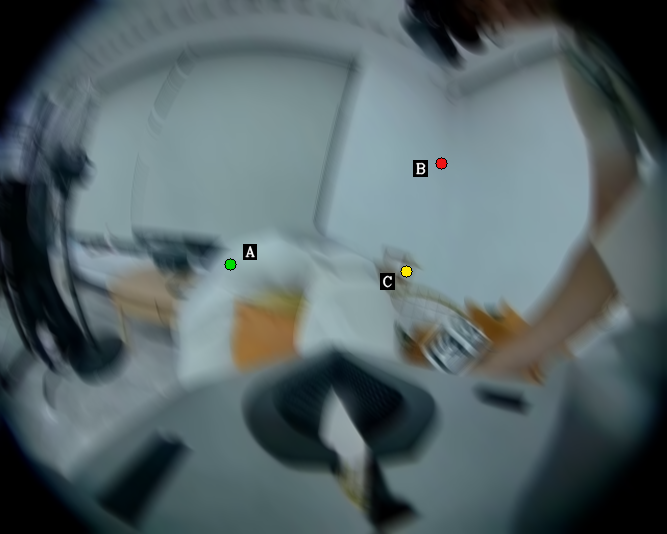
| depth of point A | 42.8 cm. |
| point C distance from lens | 96.4 cm. |
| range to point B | 113.2 cm. |
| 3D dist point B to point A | 177.7 cm. |
